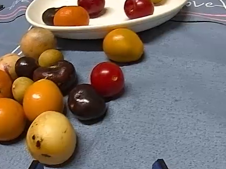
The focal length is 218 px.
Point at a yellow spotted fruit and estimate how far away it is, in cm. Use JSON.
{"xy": [51, 138], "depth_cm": 13.7}
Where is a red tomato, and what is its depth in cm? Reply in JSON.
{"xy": [107, 79], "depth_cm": 17.9}
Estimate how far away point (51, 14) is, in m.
0.286
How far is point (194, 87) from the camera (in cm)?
18.5
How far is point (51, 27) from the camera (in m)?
0.243
